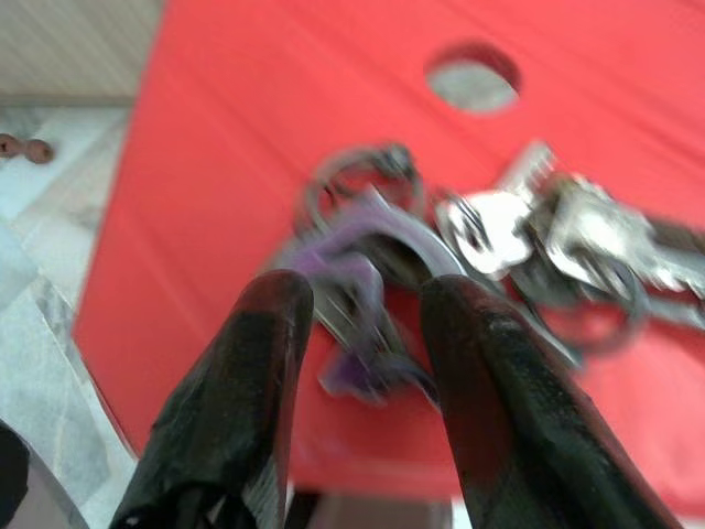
For this image, determine the depth of pixel (550, 62). Reply in plain English.
Answer: Estimated at 14.4 cm.
Can you tell if pixel (24, 347) is closer to the camera than pixel (627, 231)? Return a boolean.
Answer: False
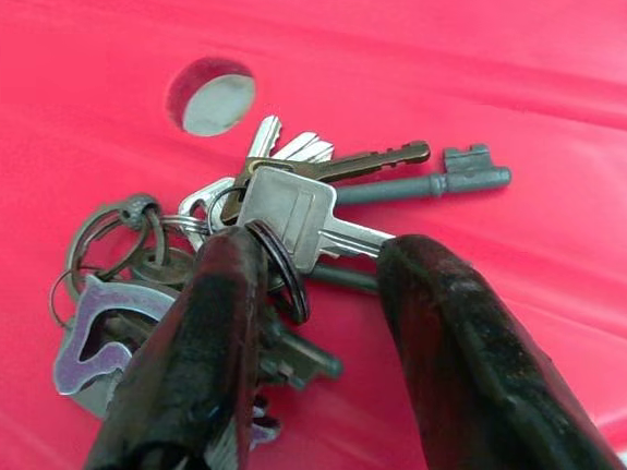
For this image, determine the depth of pixel (585, 61). Reply in plain English.
Answer: Estimated at 11.3 cm.
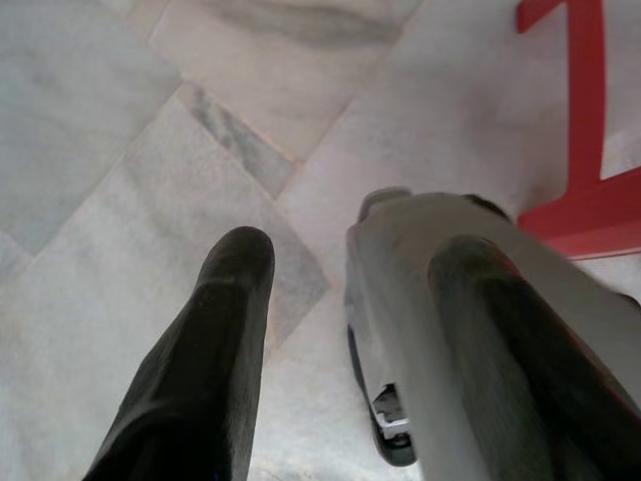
For this image, determine the depth of pixel (270, 224). Reply in plain English.
Answer: Estimated at 55.3 cm.
